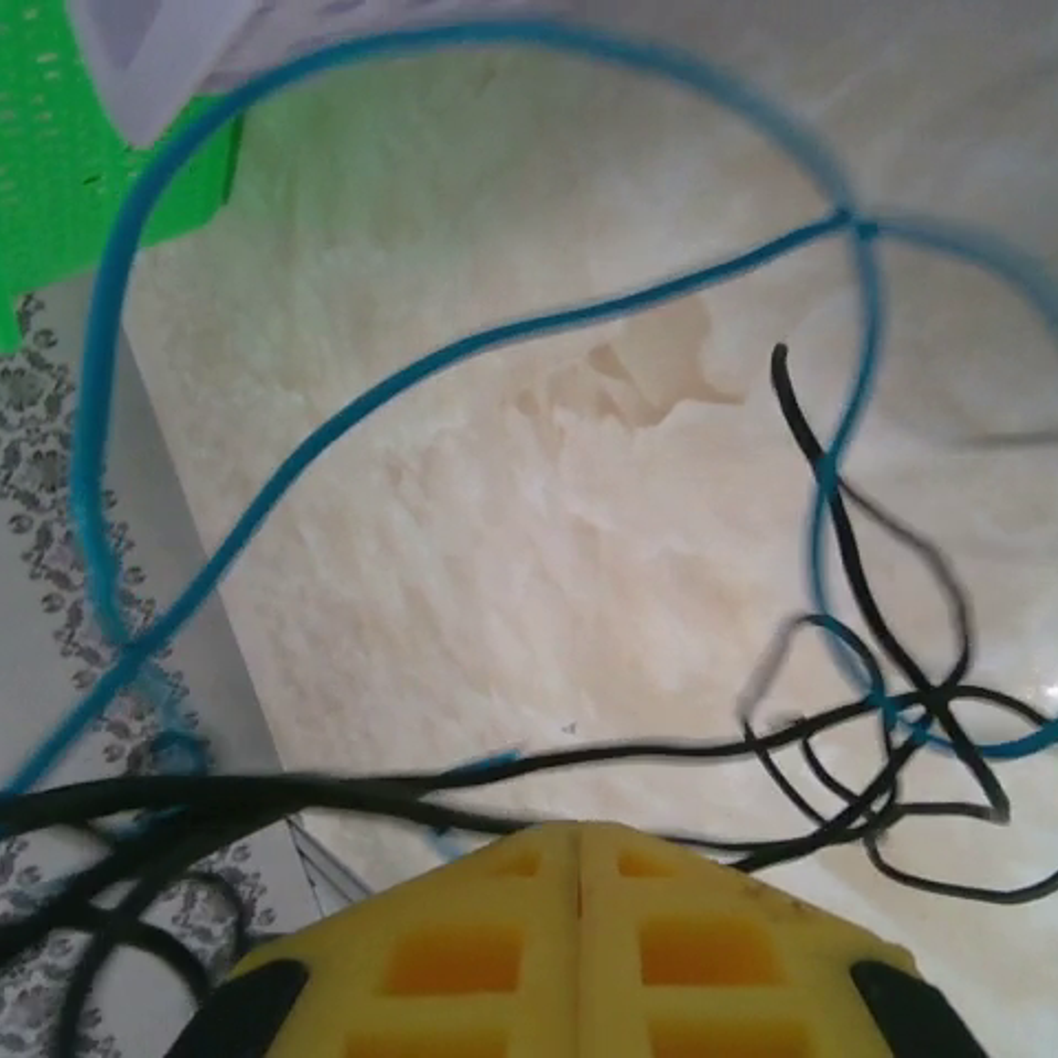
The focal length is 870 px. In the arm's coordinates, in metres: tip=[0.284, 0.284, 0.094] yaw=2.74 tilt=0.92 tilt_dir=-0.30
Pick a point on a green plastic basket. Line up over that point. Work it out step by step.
Green plastic basket: pixel (16, 170)
Spot straight below the gripper: (996, 598)
Gap right in the image ≈ -0.246 m
Gap up in the image ≈ 0.047 m
Image right, in the arm's axes = (cos(yaw), sin(yaw)) = (cos(2.74), sin(2.74)) = (-0.920, 0.391)
Image up, in the arm's axes = (-sin(yaw), cos(yaw)) = (-0.391, -0.920)
Move = gap right * image right + gap up * image up = -0.246 * (-0.920, 0.391) + 0.047 * (-0.391, -0.920) = (0.208, -0.139) m
Goal = tip + move = (0.284, 0.284) + (0.208, -0.139) = (0.492, 0.145) m
Length of the move = sqrt(0.208^2 + (-0.139)^2) = 0.250 m
Lined up to begin with (within 0.02 m)? 0.250 >= 0.02, so no
